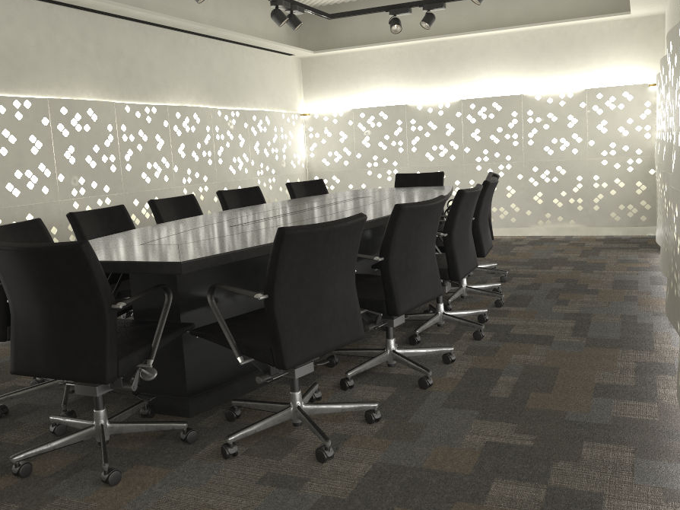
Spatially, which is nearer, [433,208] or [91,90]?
[433,208]

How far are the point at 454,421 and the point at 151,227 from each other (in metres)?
1.72

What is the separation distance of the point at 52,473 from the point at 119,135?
316cm

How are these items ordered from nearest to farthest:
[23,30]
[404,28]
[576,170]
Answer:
1. [23,30]
2. [576,170]
3. [404,28]

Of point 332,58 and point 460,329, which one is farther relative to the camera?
point 332,58

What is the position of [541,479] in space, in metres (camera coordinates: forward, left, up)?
(1.95, -0.58, -0.65)

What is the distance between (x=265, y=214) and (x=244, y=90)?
10.5ft

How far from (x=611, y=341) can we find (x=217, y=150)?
153 inches

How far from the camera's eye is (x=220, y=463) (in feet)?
7.15

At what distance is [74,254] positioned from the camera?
6.49 feet

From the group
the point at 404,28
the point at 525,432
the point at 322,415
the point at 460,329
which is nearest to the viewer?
the point at 525,432

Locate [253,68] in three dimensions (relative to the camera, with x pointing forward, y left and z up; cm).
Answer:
(663, 85, 184)

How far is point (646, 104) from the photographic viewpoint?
20.4 ft

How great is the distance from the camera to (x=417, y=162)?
7036 millimetres

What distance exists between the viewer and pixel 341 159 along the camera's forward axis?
7379mm

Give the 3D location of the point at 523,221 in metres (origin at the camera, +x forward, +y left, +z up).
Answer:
(6.70, -1.83, 0.34)

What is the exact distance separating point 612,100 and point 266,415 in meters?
5.16

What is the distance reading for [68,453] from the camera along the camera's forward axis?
2.33 m

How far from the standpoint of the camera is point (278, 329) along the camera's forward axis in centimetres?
208

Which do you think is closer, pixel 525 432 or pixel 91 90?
pixel 525 432

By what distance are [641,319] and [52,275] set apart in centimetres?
289

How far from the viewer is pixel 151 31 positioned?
207 inches

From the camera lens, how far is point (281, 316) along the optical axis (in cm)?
209
